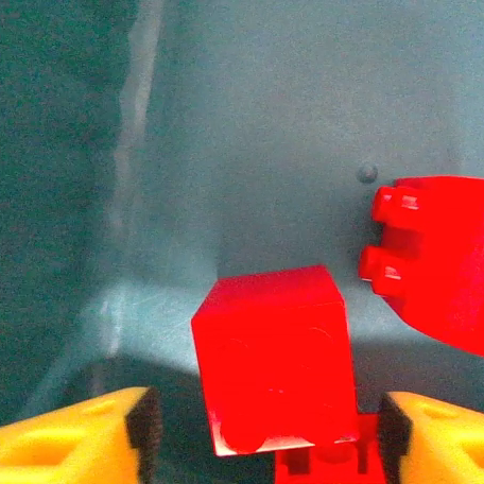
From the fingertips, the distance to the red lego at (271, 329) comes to 2.3 centimeters.
